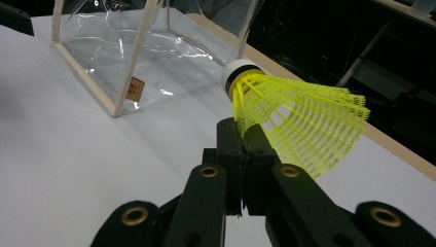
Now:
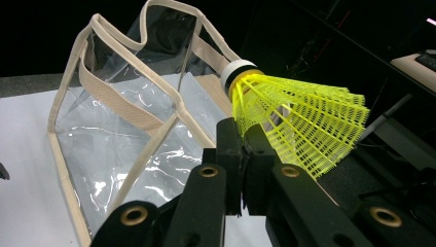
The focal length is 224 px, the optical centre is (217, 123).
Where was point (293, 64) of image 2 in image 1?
[270, 27]
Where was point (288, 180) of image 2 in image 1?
on the gripper
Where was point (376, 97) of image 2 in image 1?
[351, 43]
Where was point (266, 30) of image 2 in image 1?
out of view
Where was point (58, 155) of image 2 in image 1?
[67, 56]
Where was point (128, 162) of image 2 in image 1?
hidden
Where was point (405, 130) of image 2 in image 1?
[380, 68]
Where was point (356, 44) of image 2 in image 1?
out of view
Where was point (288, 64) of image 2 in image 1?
[265, 27]
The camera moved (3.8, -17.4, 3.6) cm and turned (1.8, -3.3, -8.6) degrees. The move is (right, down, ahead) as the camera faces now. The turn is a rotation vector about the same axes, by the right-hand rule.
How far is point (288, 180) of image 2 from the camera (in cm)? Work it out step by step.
Match in image 1: it moves with the camera, so can't triangulate
Estimated depth ≈ 6.7 cm
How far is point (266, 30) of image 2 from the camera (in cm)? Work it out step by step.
Match in image 1: out of view, so can't triangulate
Estimated depth ≈ 138.9 cm
